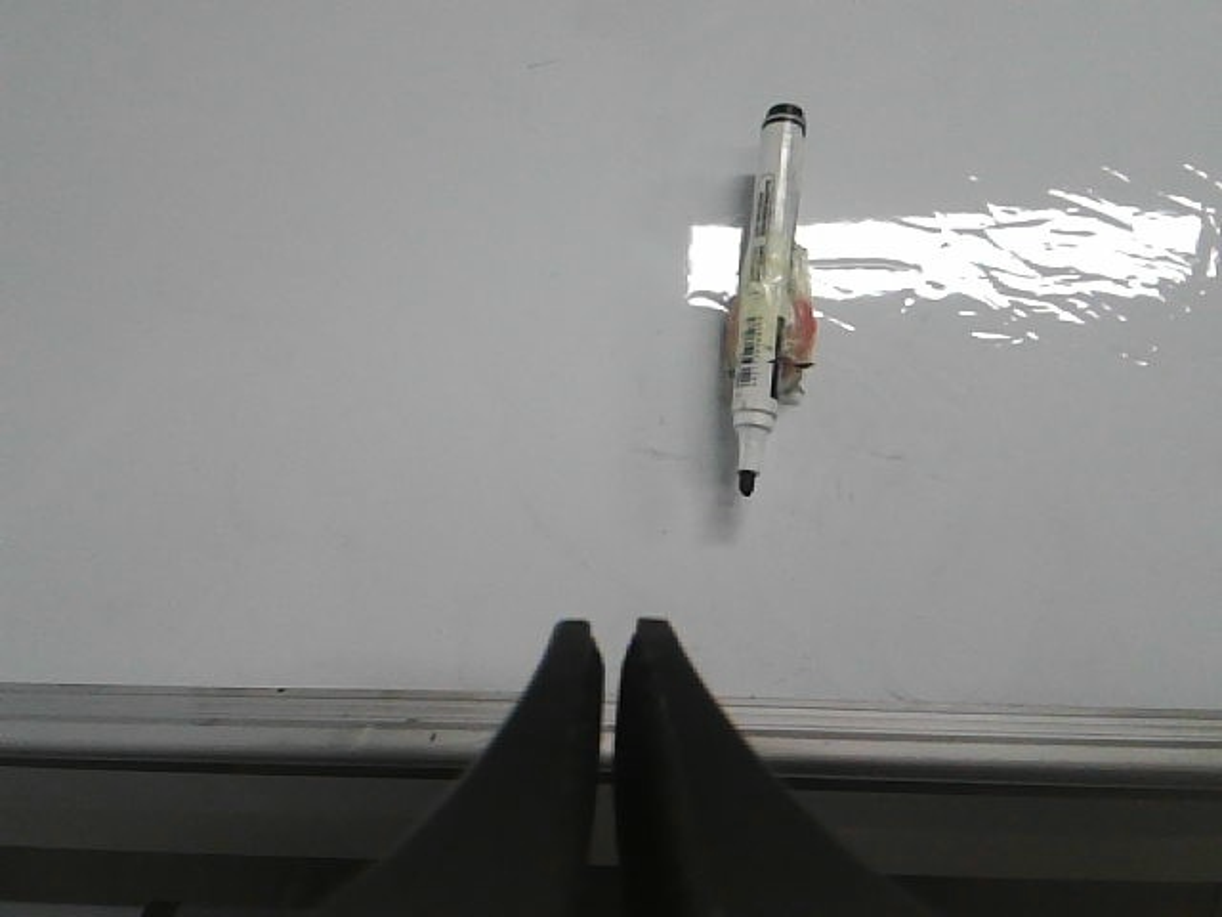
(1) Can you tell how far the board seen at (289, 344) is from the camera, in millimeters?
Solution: Around 325 mm
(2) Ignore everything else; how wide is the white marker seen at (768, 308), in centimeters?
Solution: Around 1.6 cm
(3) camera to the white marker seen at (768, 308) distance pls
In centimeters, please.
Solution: Around 30.0 cm
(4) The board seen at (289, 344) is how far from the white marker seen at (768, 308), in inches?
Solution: Around 6.4 in
